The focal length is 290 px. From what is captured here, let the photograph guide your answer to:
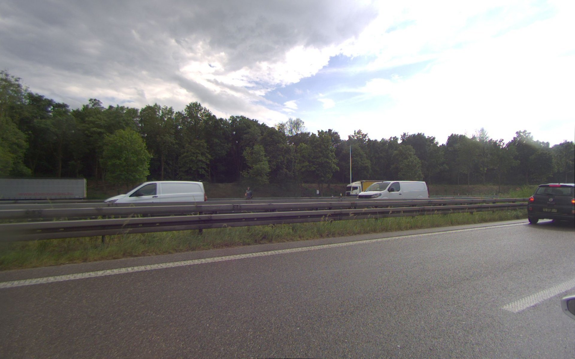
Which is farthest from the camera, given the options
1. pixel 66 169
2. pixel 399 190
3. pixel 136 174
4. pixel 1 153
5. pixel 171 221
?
pixel 66 169

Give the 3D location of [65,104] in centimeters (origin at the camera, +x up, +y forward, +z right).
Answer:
(1534, 6091, -4626)

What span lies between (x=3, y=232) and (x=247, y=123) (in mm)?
68790

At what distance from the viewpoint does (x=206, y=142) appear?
68.1 metres

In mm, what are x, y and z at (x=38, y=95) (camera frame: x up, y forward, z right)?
(16359, 58265, -49594)

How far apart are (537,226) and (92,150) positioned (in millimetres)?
75617

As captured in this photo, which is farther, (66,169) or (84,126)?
(66,169)

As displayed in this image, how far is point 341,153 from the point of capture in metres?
74.9

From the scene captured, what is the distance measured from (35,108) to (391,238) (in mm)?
72052

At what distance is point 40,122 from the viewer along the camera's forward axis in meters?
51.4

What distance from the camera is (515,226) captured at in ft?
34.0

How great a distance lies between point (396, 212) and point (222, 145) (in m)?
67.3

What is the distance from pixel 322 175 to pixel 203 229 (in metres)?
37.9

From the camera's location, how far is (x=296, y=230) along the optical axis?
796 centimetres

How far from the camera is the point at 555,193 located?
11.2 meters

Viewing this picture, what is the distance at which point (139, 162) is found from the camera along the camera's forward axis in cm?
3320

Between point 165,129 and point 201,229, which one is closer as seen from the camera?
point 201,229

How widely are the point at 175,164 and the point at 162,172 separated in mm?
3897

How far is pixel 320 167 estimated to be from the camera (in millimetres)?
43964

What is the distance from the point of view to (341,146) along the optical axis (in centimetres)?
7617

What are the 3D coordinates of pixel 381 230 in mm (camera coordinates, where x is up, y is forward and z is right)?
(-1485, 9280, 2884)

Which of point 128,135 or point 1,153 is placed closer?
point 1,153

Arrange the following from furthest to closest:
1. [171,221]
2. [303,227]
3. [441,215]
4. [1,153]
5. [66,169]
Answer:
[66,169], [1,153], [441,215], [303,227], [171,221]
